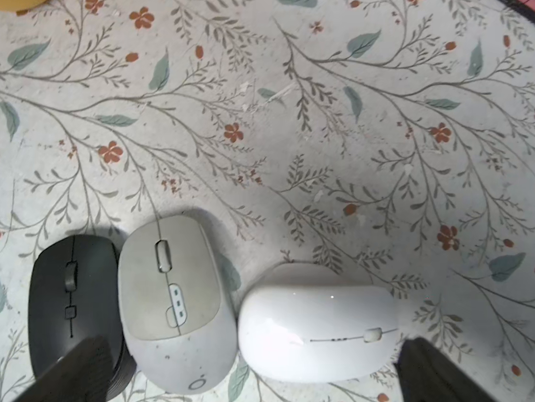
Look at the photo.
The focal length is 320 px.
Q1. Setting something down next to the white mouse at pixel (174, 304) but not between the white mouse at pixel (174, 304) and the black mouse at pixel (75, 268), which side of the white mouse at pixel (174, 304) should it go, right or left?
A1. right

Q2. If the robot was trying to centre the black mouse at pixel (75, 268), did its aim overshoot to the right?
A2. yes

